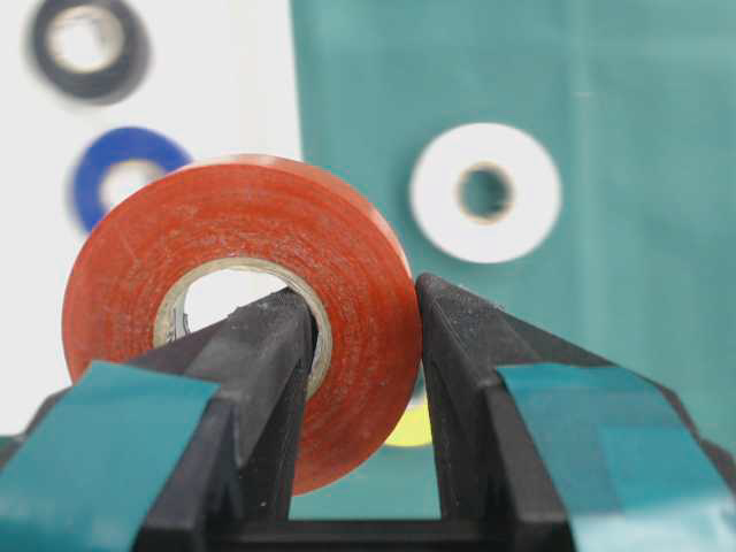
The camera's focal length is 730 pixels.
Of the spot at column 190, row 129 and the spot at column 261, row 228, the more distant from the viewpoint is the spot at column 190, row 129.
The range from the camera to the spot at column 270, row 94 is 39 cm.
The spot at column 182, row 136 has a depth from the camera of 43 cm.
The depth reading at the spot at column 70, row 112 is 43 cm.
